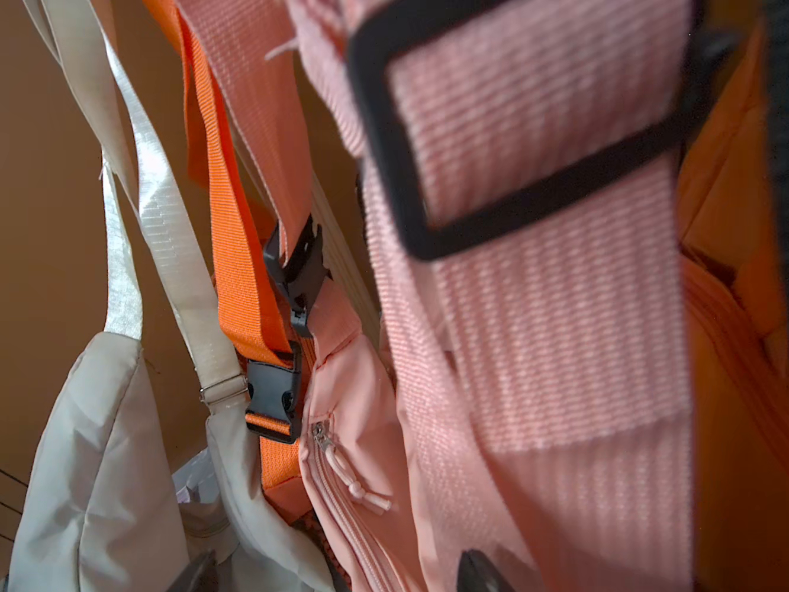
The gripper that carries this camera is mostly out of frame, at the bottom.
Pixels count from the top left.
How far must I translate sideways so my jaws align with the wide pink strap near (241, 29) (centimetres)? -> Left by 3 cm.
Project the fingertip-to-wide pink strap near (241, 29) vector onto the approach axis: how long is it (centimetres)? -> 9 cm.
Say whether I should move up or down, in my camera's view, to point at the wide pink strap near (241, 29). -> Up.
